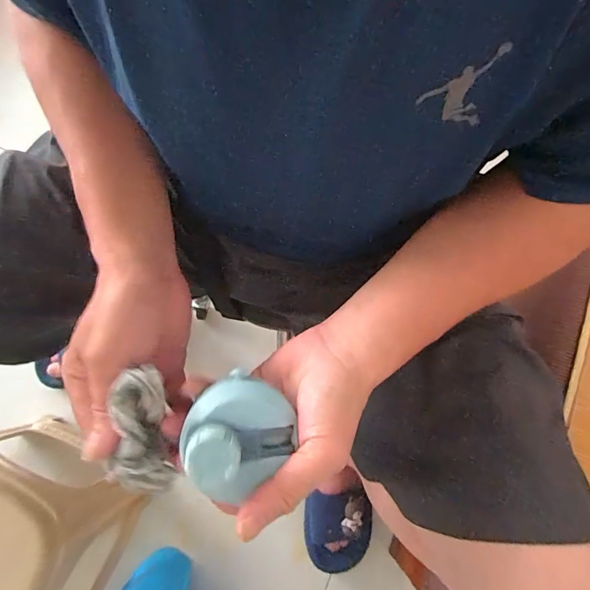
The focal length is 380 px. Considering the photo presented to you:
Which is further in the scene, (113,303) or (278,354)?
(278,354)

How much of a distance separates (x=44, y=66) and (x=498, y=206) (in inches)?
13.73

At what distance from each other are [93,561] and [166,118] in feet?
2.190

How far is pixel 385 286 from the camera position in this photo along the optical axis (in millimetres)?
303

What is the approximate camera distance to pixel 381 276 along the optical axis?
12.31 inches

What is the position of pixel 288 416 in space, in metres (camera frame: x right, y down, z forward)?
(-0.004, 0.080, 0.252)

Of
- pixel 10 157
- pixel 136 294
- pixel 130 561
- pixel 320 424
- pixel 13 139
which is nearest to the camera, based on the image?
pixel 320 424

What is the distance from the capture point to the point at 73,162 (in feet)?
0.960

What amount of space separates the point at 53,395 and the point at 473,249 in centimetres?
88.8

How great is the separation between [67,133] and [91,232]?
0.266 ft

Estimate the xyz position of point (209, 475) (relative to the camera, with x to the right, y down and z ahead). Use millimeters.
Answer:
(-49, 103, 220)

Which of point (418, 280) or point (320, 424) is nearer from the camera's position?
point (320, 424)

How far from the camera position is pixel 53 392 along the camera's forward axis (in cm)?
83.2

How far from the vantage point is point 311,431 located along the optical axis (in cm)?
24.0

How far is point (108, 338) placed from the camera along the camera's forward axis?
0.827 feet

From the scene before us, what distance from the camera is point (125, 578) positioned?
64.3 cm

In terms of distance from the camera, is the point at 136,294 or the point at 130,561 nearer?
the point at 136,294

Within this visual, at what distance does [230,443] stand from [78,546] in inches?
17.61

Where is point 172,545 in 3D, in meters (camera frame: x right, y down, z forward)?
(-0.220, 0.450, 0.692)

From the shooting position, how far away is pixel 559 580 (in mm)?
289

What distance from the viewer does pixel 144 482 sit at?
253 mm

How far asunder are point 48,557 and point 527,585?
51.1cm

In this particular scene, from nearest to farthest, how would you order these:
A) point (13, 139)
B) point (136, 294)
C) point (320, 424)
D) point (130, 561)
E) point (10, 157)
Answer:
point (320, 424), point (136, 294), point (10, 157), point (130, 561), point (13, 139)
